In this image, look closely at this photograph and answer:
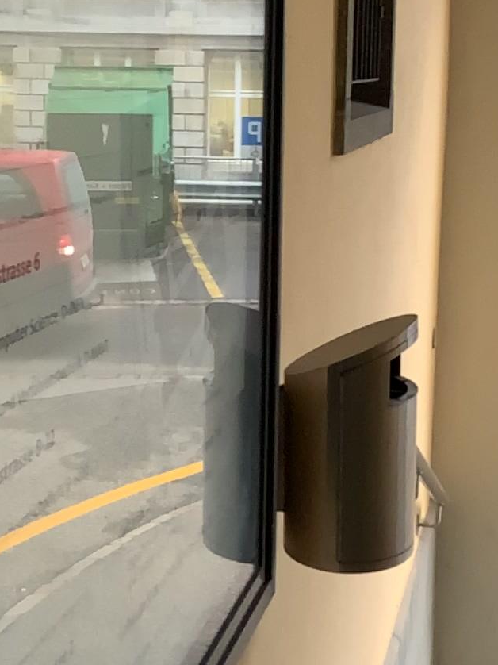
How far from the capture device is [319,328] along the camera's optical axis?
206 centimetres

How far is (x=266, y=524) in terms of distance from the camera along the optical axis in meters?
1.60

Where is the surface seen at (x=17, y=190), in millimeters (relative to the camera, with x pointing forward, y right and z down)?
(798, -147, -90)

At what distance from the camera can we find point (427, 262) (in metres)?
3.30

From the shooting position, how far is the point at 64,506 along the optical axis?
0.92 m

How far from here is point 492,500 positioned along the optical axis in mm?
4190

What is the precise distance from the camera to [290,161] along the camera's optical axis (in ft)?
5.81

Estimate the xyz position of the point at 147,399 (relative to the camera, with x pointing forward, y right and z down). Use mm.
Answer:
(1094, -86, 57)

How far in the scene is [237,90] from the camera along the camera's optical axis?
1308 mm

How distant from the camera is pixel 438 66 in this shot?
3.95m

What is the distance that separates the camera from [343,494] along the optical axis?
167cm
